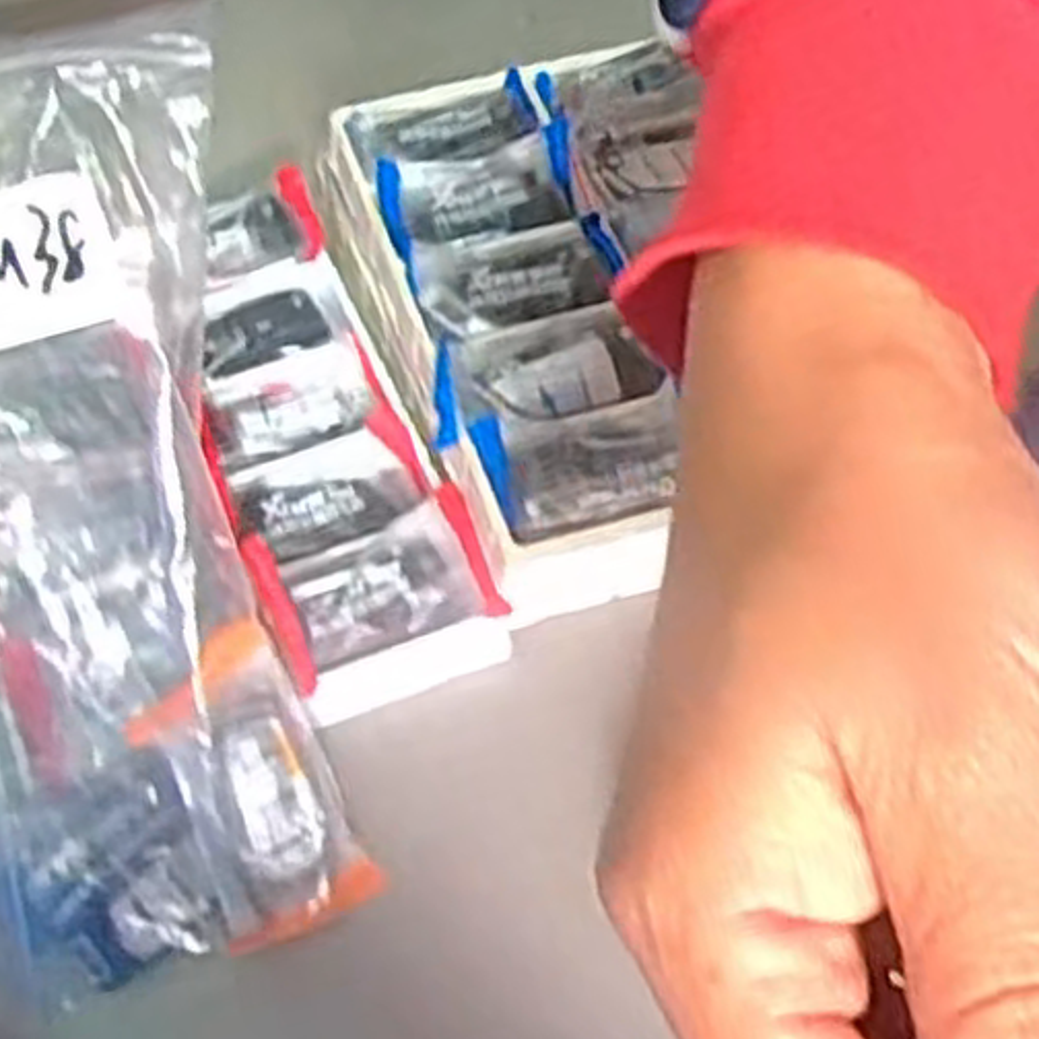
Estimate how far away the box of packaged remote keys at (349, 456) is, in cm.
52.8
